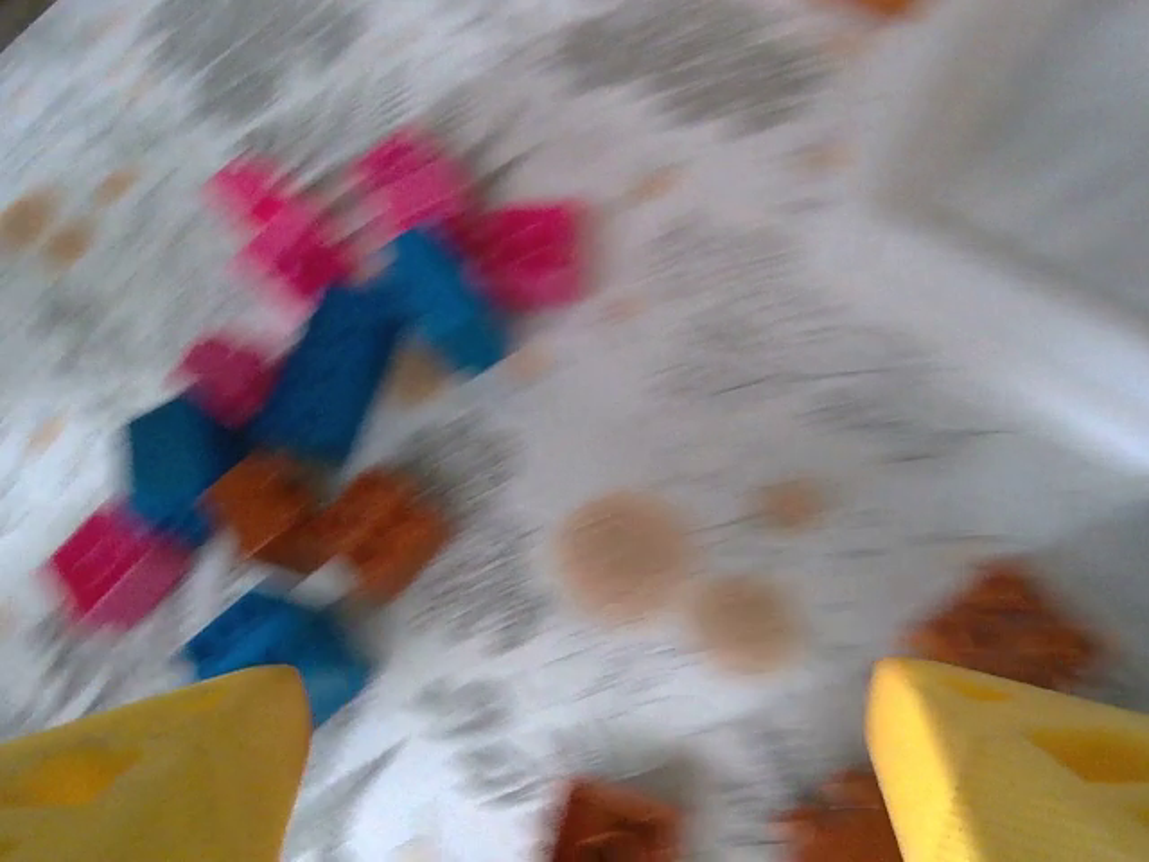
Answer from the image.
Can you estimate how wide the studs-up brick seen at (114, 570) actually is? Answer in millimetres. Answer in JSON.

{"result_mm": 37}

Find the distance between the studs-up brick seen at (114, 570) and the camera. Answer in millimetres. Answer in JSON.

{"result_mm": 233}

